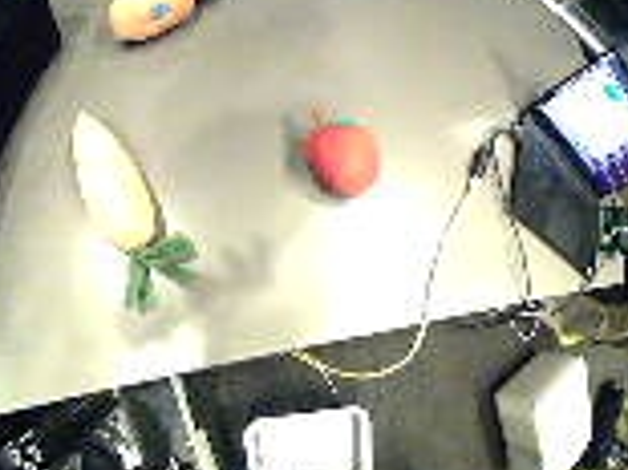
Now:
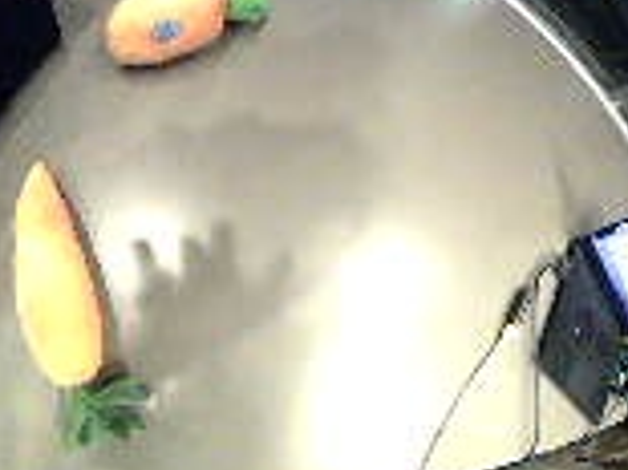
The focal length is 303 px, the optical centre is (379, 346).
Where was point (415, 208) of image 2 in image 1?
[370, 96]
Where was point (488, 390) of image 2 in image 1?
[469, 232]
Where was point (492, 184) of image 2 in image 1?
[432, 72]
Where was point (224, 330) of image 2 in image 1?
[246, 195]
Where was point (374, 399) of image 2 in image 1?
[371, 238]
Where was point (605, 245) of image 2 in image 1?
[552, 108]
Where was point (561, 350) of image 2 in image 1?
[532, 203]
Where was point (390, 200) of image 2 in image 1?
[350, 93]
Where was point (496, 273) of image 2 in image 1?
[452, 138]
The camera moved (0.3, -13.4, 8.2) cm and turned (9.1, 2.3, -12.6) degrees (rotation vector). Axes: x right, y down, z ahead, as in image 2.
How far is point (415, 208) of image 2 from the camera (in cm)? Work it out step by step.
In image 1: (370, 96)
Lens distortion: too large to triangulate
Depth: about 31.7 cm
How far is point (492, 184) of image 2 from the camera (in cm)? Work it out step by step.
In image 1: (432, 72)
Lens distortion: too large to triangulate
Depth: about 37.8 cm
